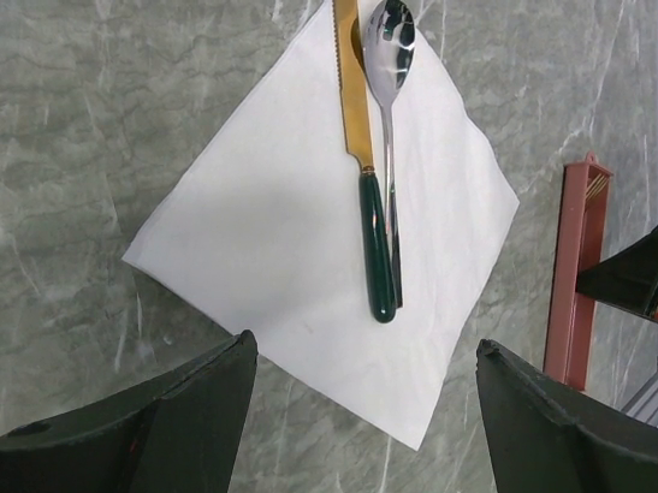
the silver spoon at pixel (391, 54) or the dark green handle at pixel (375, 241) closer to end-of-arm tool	dark green handle
